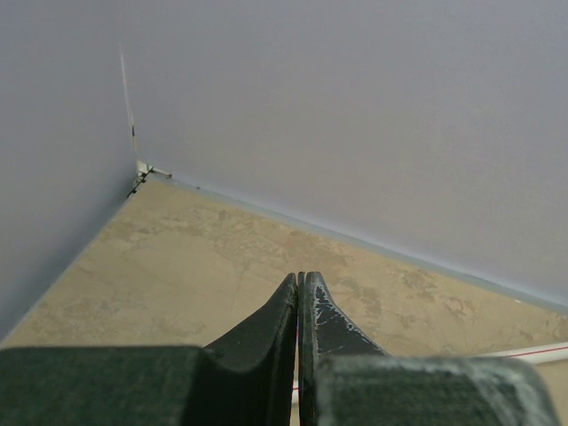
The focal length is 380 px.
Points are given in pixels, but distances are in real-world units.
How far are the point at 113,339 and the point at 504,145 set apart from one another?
0.561 m

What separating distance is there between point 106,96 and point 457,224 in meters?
0.563

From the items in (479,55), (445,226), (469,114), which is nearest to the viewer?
(479,55)

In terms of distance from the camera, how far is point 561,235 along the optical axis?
0.542 m

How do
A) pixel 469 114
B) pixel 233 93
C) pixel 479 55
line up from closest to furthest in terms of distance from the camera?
1. pixel 479 55
2. pixel 469 114
3. pixel 233 93

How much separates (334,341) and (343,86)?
1.517 ft

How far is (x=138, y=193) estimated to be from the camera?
0.663 meters

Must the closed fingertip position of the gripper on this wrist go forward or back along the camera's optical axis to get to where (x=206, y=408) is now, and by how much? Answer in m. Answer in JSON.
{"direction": "back", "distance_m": 0.113}

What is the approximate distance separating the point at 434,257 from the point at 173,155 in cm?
48.9

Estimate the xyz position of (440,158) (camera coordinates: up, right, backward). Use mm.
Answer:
(77, 222, -519)

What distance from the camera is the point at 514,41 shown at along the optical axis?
393 millimetres

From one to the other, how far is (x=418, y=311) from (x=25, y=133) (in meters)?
0.573

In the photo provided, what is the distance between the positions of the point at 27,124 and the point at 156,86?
0.614 ft

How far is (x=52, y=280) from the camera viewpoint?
21.72 inches

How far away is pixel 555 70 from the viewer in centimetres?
39.8

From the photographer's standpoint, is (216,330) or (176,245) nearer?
(216,330)

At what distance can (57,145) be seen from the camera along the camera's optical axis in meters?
0.510

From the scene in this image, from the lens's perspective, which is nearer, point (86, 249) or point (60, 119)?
point (60, 119)

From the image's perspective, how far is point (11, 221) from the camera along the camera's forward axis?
0.478 metres

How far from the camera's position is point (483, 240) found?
59.4 cm

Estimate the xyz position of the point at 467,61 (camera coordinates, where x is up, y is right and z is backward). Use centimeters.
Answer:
(17.7, 21.4, -42.3)

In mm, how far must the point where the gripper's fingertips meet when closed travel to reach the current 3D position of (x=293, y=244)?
494

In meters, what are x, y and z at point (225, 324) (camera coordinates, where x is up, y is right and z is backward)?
(-0.152, -0.078, -0.528)

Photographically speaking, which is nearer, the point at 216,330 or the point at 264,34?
the point at 264,34

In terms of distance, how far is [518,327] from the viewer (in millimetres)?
590

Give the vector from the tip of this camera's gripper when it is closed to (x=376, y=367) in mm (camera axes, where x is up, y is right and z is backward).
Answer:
(14, -1, 117)

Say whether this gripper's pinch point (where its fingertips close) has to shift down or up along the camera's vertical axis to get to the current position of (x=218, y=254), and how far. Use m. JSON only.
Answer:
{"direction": "down", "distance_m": 0.038}
